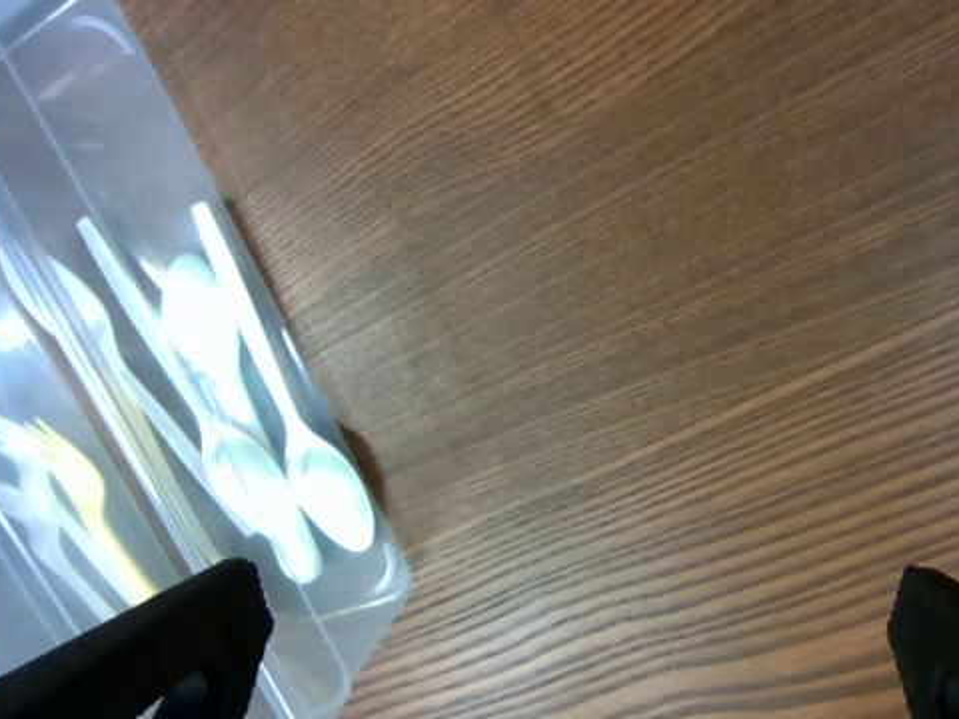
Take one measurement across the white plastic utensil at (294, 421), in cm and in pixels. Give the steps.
Actual size ≈ 16.4 cm
Endpoints: (194, 221), (359, 550)
Apparent size = √((359 - 194)² + (550 - 221)²) = 368 px
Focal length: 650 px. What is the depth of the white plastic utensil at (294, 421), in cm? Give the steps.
Distance = focal length · actual size / apparent size = 650 · 16.4 / 368 = 29.0 cm
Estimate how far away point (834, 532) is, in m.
0.253
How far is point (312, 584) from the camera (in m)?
0.318
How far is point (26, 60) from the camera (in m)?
0.274
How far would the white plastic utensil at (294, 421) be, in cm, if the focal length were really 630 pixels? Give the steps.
Distance = focal length · actual size / apparent size = 630 · 16.4 / 368 = 28.1 cm
